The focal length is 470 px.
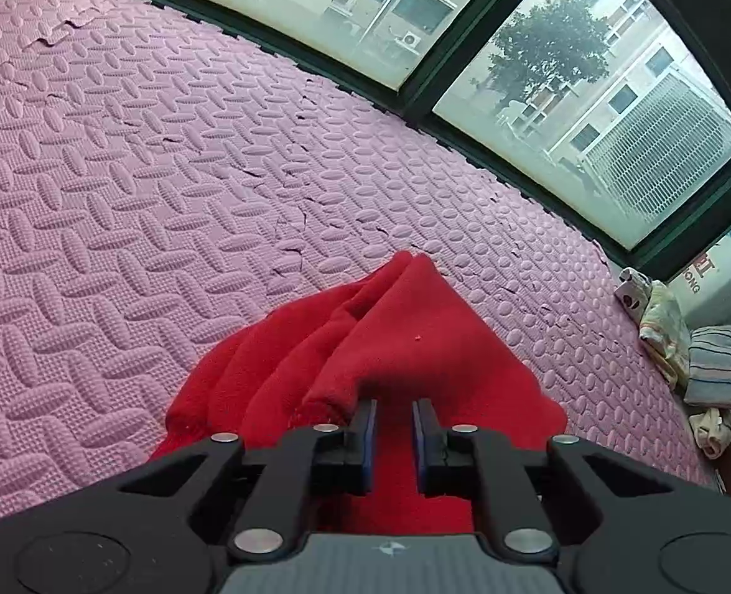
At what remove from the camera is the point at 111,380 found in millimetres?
200

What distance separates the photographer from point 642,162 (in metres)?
0.741

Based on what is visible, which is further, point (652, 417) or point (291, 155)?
point (652, 417)

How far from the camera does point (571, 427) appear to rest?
1.262ft

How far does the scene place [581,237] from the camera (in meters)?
0.778

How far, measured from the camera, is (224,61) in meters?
0.454

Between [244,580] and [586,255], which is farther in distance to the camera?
[586,255]

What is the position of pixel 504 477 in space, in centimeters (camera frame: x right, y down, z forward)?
(2.5, 3.3, 7.8)

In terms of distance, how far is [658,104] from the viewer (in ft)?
2.122

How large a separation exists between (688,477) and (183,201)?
0.635 metres

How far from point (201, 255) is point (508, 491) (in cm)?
25.3

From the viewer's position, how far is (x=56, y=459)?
0.523 feet

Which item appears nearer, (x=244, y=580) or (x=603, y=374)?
(x=244, y=580)

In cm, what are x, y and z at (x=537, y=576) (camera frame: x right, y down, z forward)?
(2.3, 3.8, 5.1)

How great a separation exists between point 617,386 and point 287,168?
1.450 feet

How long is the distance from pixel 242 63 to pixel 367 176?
0.686 feet

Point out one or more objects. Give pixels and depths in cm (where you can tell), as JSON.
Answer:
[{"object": "pink foam mat", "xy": [143, 170], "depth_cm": 29.6}, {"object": "red knitted garment", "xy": [423, 351]}]

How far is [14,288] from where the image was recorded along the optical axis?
0.632ft
